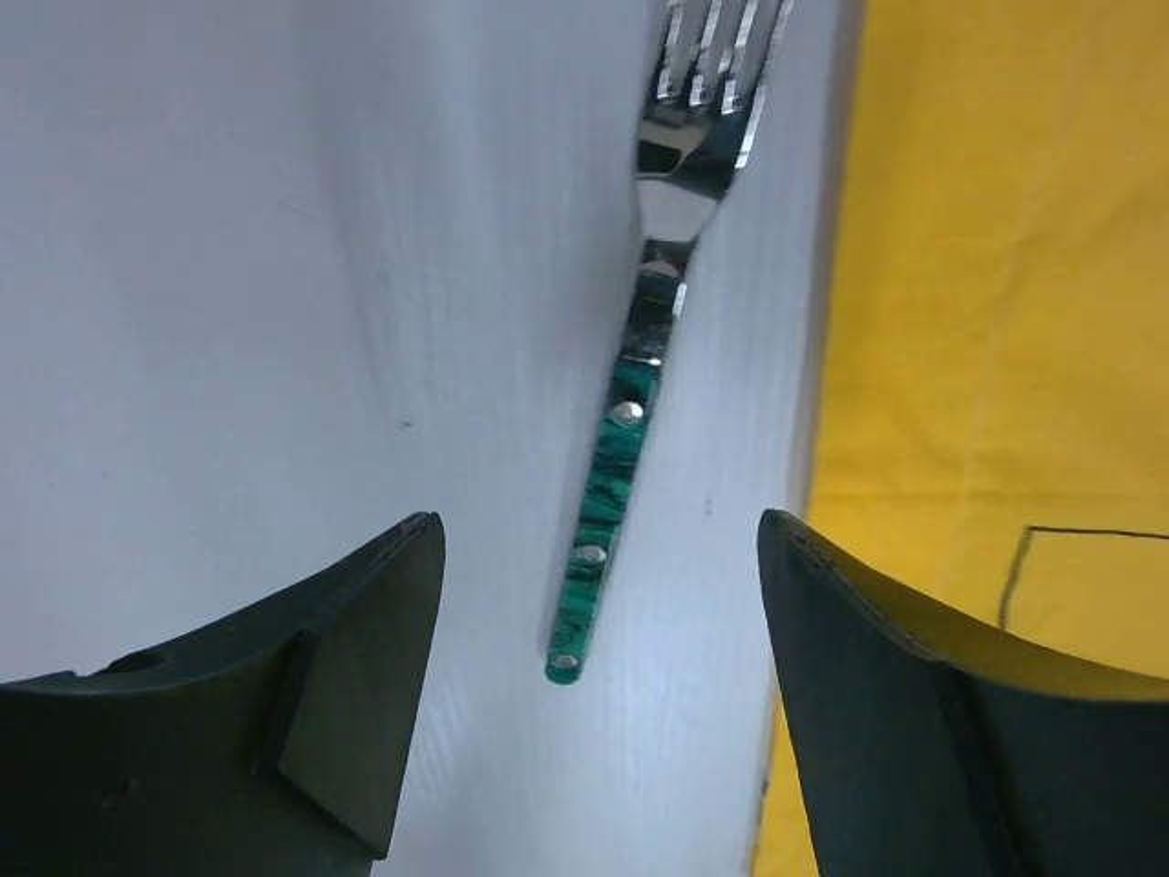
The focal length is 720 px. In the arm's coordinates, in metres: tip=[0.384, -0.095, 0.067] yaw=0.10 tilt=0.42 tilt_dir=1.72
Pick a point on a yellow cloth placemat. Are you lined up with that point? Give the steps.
Yellow cloth placemat: pixel (992, 452)
Spot straight below the gripper: (603, 447)
Offset right in the picture ≈ 0.101 m
Offset up in the picture ≈ -0.003 m
Picture right, in the arm's axes = (cos(yaw), sin(yaw)) = (cos(0.10), sin(0.10)) = (0.995, 0.100)
Picture up, in the arm's axes = (-sin(yaw), cos(yaw)) = (-0.100, 0.995)
Move = offset right × picture right + offset up × picture up = 0.101 × (0.995, 0.100) + (-0.003) × (-0.100, 0.995) = (0.101, 0.007) m
Goal = tip + move = (0.384, -0.095) + (0.101, 0.007) = (0.485, -0.088) m
Length of the move = √(0.101² + 0.007²) = 0.101 m
Lined up (within 0.02 m)? 0.101 ≥ 0.02, so no
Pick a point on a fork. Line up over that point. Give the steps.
Fork: pixel (700, 114)
Spot straight below the gripper: (603, 447)
Offset right in the picture ≈ 0.021 m
Offset up in the picture ≈ 0.078 m
Picture right, in the arm's axes = (cos(yaw), sin(yaw)) = (cos(0.10), sin(0.10)) = (0.995, 0.100)
Picture up, in the arm's axes = (-sin(yaw), cos(yaw)) = (-0.100, 0.995)
Move = offset right × picture right + offset up × picture up = 0.021 × (0.995, 0.100) + 0.078 × (-0.100, 0.995) = (0.013, 0.080) m
Goal = tip + move = (0.384, -0.095) + (0.013, 0.080) = (0.397, -0.015) m
Length of the move = √(0.013² + 0.080²) = 0.081 m
Lined up to begin with (within 0.02 m)? 0.081 ≥ 0.02, so no
